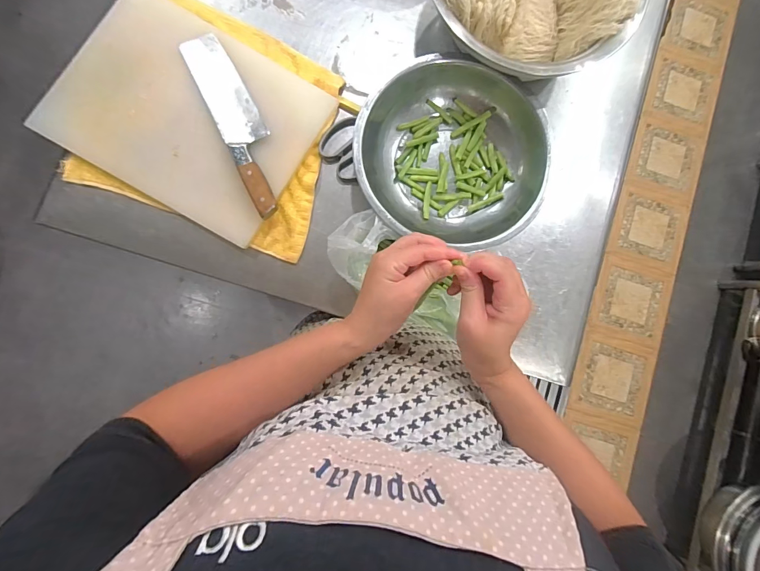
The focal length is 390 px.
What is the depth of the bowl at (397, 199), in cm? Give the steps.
Edges: (351, 150), (549, 150)
Physical size ≈ 31.2 cm
Size in the image = 549 − 351 = 198 px
Depth = focal length × physical size ÷ size in the image = 390 × 31.2 ÷ 198 = 61.5 cm
